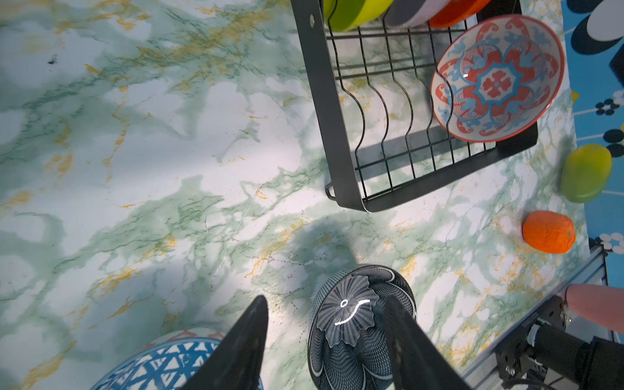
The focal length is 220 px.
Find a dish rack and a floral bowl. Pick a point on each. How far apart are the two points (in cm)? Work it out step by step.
Dish rack: pixel (395, 156), depth ≈ 27.0 cm
Floral bowl: pixel (501, 65), depth ≈ 26.3 cm
Difference in the image plane ≈ 16.2 cm
Depth difference = 27.0 - 26.3 = 0.7 cm
Straight-line distance = √(difference in the image plane² + depth difference²) = √(16.2² + 0.7²) = 16.2 cm
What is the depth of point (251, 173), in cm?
21.7
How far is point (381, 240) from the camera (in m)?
0.277
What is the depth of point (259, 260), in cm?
22.1
